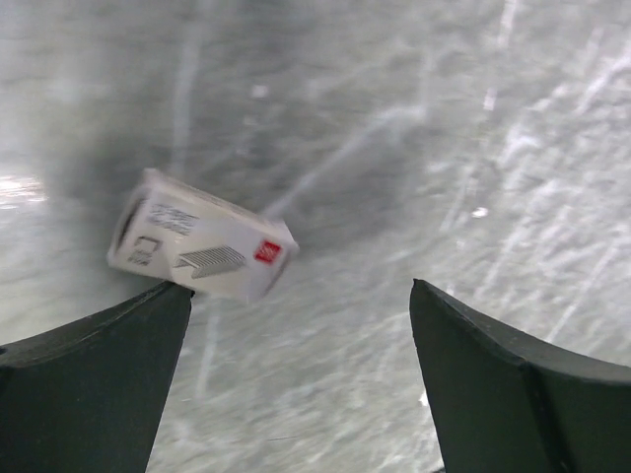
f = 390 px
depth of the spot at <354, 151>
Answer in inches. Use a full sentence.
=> The depth of the spot at <354, 151> is 6.0 inches.
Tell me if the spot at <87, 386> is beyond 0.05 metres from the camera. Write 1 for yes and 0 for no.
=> 1
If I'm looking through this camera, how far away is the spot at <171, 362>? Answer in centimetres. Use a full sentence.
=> From the viewpoint of this photo, the spot at <171, 362> is 13.0 centimetres away.
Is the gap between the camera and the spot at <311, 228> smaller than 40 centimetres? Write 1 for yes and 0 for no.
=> 1
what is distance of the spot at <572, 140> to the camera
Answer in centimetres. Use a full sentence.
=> The range from the camera to the spot at <572, 140> is 19.6 centimetres.
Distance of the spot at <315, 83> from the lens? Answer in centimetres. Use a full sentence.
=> Looking through the camera, the spot at <315, 83> is about 13.4 centimetres away.
